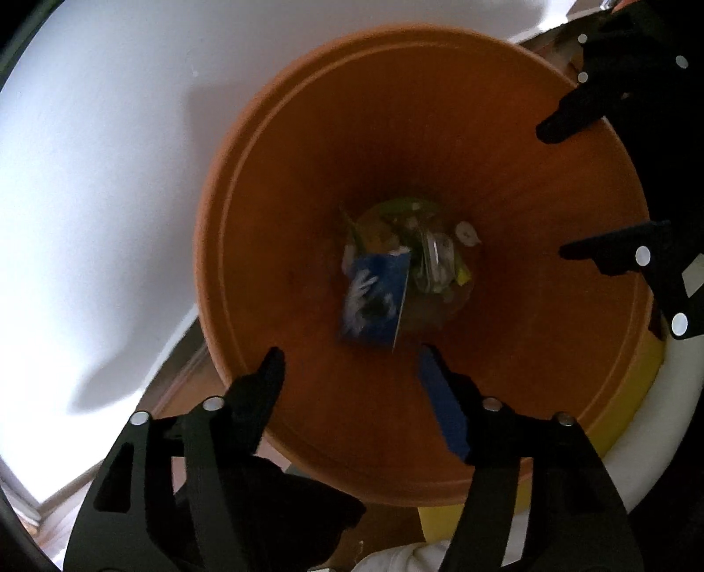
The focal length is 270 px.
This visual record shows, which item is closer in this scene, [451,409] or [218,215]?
[451,409]

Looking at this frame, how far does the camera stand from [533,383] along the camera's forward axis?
0.15 meters

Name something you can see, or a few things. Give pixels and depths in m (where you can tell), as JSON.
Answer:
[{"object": "blue torn wrapper", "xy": [376, 299]}, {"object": "white wall", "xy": [110, 154]}, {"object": "orange bin", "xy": [211, 264], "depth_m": 0.117}]

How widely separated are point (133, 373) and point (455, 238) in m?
0.43

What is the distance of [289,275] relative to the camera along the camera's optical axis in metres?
0.18

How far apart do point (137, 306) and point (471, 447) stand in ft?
0.97

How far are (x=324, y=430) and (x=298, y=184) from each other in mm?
146

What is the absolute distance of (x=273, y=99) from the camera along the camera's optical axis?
0.10 meters

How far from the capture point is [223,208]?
4.53 inches

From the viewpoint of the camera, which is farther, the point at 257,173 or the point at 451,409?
the point at 257,173

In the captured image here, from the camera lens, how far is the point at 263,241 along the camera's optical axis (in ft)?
0.49

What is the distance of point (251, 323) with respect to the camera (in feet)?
0.46

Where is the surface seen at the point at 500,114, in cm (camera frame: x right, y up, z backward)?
(10.3, 12.1, -14.1)

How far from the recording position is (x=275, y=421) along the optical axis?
0.393 feet

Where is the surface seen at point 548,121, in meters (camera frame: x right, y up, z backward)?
(0.107, 0.090, -0.098)

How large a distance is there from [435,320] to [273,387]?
177 millimetres

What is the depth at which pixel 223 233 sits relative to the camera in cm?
12.0

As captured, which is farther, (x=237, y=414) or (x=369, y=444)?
(x=369, y=444)
